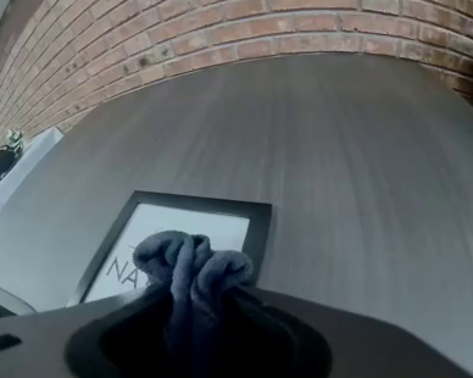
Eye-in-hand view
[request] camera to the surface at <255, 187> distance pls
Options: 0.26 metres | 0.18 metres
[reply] 0.18 metres
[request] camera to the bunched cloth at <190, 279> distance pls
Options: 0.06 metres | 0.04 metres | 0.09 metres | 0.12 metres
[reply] 0.09 metres
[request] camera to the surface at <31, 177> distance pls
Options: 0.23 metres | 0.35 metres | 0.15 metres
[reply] 0.35 metres
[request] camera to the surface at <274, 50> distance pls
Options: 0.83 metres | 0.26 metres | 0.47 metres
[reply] 0.47 metres
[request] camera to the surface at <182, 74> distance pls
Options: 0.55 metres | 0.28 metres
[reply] 0.55 metres
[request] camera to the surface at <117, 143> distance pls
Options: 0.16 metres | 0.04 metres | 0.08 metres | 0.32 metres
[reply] 0.32 metres
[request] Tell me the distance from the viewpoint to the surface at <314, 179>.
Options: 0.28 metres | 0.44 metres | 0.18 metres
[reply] 0.18 metres
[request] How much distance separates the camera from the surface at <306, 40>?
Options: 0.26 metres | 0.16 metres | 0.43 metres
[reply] 0.43 metres
